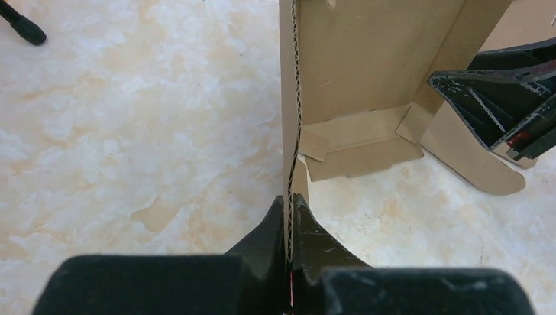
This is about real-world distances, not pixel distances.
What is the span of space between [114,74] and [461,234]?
15.90 inches

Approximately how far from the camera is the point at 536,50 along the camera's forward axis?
0.238 metres

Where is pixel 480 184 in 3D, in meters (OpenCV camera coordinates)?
(0.235, 0.031, 0.371)

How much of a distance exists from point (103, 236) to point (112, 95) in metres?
0.142

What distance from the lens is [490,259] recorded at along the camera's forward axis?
33.9 centimetres

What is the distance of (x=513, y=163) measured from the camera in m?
0.394

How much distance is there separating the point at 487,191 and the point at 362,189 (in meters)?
0.155

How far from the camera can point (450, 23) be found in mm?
264

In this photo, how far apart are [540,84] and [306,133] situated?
0.658ft

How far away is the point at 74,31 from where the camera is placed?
359 millimetres

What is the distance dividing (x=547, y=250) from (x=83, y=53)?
0.551m

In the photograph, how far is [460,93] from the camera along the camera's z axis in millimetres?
265

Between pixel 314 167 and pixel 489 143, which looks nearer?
pixel 489 143

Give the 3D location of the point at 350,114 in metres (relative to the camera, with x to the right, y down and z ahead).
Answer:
(0.079, -0.047, 0.356)

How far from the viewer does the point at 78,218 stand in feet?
0.945

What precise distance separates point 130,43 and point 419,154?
0.346m

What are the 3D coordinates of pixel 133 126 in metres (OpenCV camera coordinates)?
(-0.142, -0.030, 0.329)

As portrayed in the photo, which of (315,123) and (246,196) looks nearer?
(246,196)

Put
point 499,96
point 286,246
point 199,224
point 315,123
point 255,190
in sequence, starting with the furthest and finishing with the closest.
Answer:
point 315,123, point 255,190, point 199,224, point 499,96, point 286,246

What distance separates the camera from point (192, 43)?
37.9 cm

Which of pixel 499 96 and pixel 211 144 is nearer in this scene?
pixel 499 96

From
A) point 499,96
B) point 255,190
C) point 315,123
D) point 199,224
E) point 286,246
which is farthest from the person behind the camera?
point 315,123

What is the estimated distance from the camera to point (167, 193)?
1.014 ft
